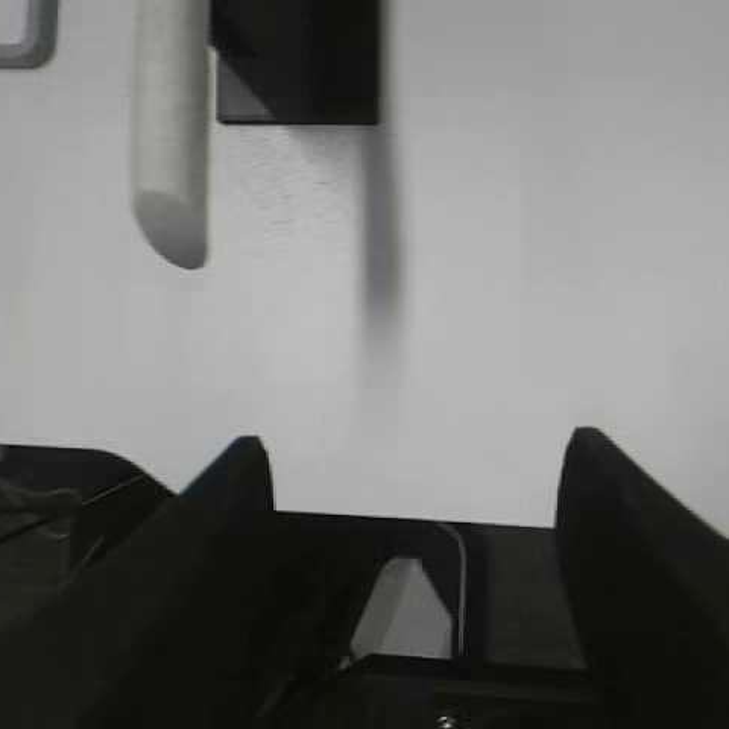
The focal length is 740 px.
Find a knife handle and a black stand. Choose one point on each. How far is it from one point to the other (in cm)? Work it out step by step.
Knife handle: at (170, 138), depth ≈ 20.9 cm
Black stand: at (298, 61), depth ≈ 32.7 cm
Gap in the image plane ≈ 6.7 cm
Depth gap = 32.7 - 20.9 = 11.8 cm
Total distance = √(gap in the image plane² + depth gap²) = √(6.7² + 11.8²) = 13.6 cm
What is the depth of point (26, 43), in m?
0.37
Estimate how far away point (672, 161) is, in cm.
34.0
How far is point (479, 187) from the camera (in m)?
0.35
